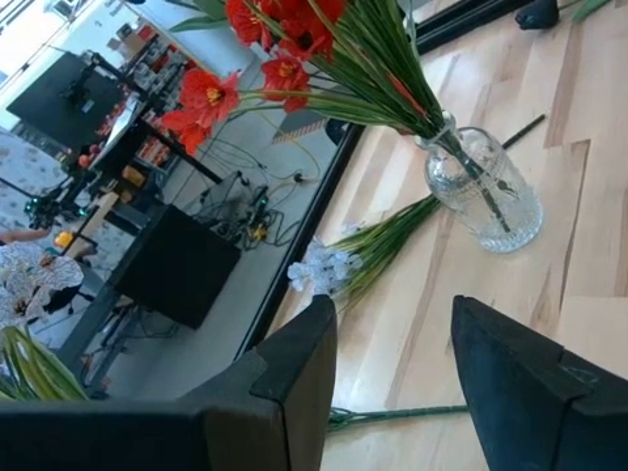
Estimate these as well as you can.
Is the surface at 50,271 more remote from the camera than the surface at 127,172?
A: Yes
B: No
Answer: B
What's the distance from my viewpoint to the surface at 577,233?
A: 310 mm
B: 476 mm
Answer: A
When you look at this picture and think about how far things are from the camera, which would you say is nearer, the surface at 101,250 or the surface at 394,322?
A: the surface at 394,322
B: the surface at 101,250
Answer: A
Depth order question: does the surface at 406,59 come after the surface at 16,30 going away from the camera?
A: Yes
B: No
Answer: B
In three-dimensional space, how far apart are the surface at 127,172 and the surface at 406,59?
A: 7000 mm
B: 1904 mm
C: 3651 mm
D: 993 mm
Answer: C
